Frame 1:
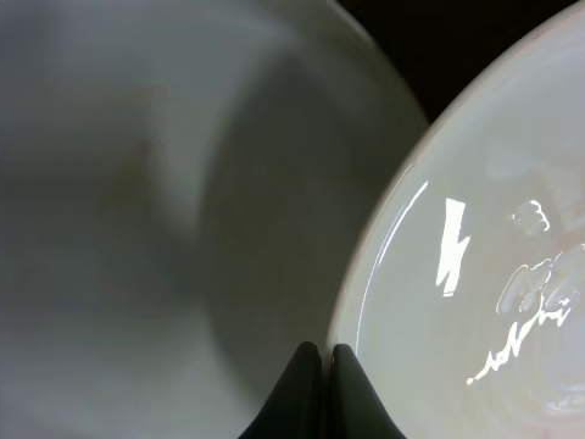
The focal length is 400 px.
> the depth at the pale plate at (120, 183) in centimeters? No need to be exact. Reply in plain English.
12cm from the camera.
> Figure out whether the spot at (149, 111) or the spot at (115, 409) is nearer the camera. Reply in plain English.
The spot at (149, 111) is in front.
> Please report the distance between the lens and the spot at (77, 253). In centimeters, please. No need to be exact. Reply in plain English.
That's 13cm.
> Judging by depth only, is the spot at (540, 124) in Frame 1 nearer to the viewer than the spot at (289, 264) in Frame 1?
yes
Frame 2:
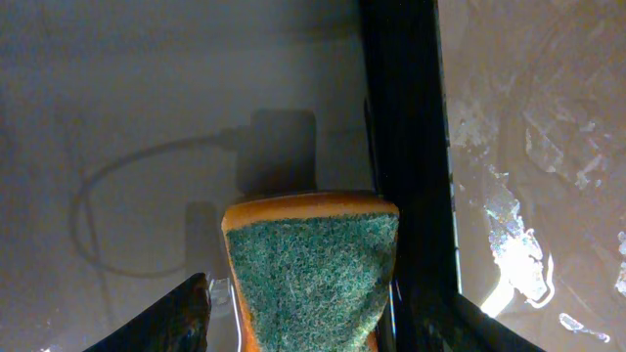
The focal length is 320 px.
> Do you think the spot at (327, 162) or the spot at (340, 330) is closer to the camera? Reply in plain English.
The spot at (340, 330), it seems.
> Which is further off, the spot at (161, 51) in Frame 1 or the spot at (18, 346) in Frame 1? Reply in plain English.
The spot at (18, 346) in Frame 1 is the more distant one.
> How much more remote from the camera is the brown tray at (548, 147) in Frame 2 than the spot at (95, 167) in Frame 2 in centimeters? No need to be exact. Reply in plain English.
Looks like 2cm.
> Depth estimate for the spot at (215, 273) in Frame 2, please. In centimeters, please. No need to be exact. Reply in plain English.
Roughly 12cm.
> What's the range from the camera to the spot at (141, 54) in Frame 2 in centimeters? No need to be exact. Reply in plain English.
Its depth is about 10cm.
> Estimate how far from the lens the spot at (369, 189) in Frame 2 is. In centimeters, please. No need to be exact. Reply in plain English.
Looks like 12cm.
